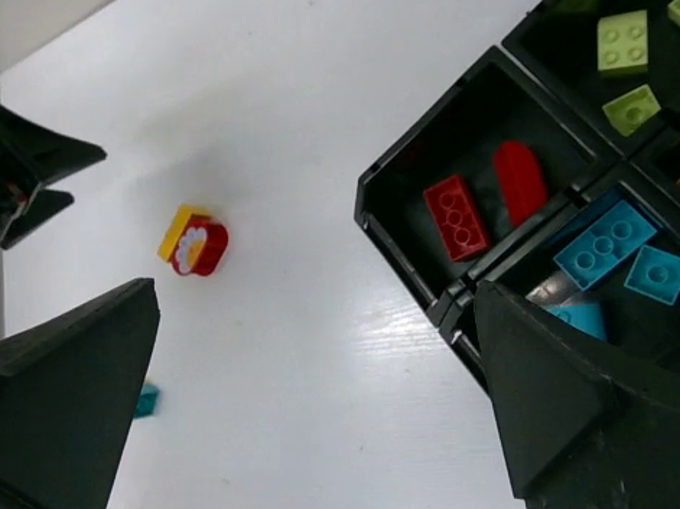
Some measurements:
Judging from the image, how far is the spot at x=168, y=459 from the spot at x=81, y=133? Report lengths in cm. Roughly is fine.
44 centimetres.
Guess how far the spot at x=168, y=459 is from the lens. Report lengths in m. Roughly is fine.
0.63 metres.
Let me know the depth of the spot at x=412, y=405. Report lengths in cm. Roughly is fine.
49 centimetres.
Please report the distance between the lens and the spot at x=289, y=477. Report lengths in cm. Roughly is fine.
55 centimetres.
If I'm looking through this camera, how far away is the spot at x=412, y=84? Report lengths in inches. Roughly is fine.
20 inches.
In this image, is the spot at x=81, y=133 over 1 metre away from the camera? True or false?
False.
